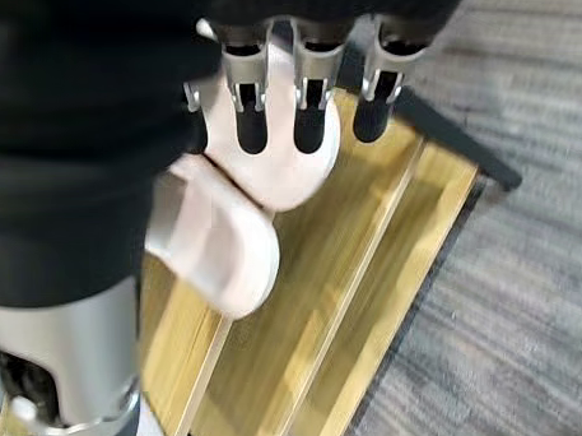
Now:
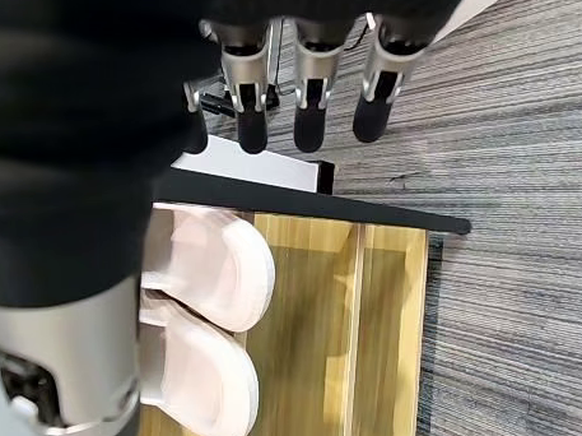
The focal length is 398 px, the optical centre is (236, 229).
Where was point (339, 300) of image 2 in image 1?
[367, 213]
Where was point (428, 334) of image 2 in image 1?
[429, 274]
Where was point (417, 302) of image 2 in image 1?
[435, 241]
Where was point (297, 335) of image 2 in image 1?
[310, 236]
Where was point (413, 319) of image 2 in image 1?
[424, 256]
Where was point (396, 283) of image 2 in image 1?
[422, 216]
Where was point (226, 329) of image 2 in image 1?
[256, 200]
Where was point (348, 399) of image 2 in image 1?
[340, 308]
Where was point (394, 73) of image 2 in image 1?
on the gripper
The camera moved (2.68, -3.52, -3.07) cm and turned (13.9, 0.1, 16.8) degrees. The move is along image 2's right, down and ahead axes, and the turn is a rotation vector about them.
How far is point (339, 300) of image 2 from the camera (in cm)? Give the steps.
Same point in image 1: (367, 213)
Lens distortion: small
Without the rotation = (367, 213) rotated by (-13.9, -0.1, -16.8) degrees = (371, 271)
Disparity in x = 371 − 339 = 32 px
Pixels from centre = 371 − 236 = 135 px
Depth = (focal length × move right − pixels from centre × move ahead) / disparity = (398 × 2.68 − 135 × (-3.07)) / 32 = (1066.64 − (-414.45)) / 32 = 1481.09 / 32 = 46.3 cm
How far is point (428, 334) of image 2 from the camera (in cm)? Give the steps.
Same point in image 1: (429, 274)
Lens distortion: small
Without the rotation = (429, 274) rotated by (-13.9, -0.1, -16.8) degrees = (455, 313)
Disparity in x = 455 − 428 = 27 px
Pixels from centre = 455 − 236 = 219 px
Depth = (focal length × move right − pixels from centre × move ahead) / disparity = (398 × 2.68 − 219 × (-3.07)) / 27 = (1066.64 − (-672.33)) / 27 = 1738.97 / 27 = 64.4 cm
